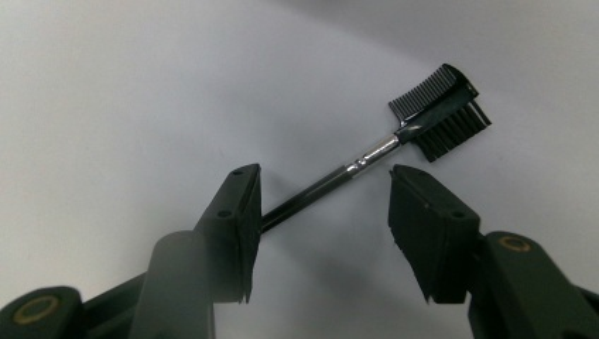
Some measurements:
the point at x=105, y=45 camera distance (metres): 0.124
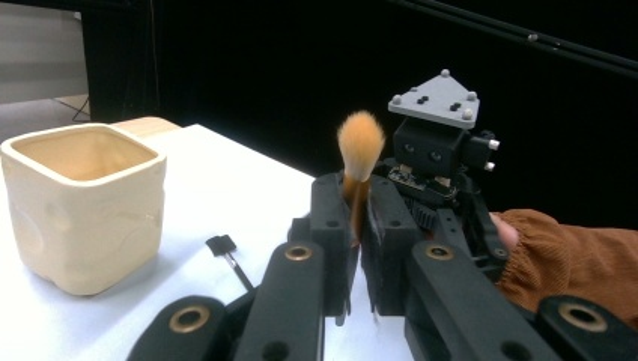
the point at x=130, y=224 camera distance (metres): 0.252
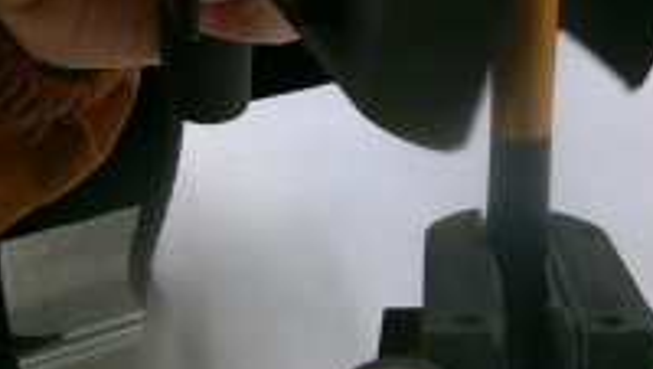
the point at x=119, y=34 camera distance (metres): 0.238
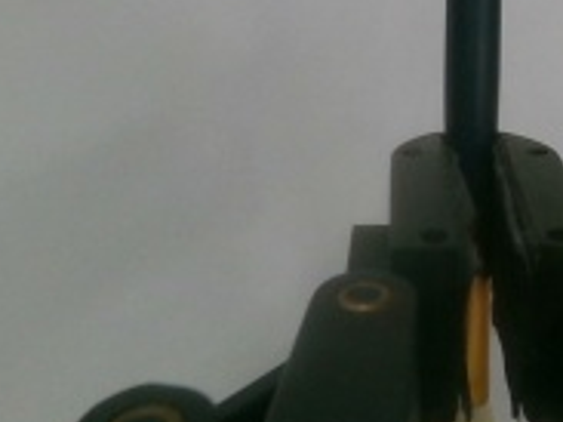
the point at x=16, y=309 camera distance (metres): 0.161
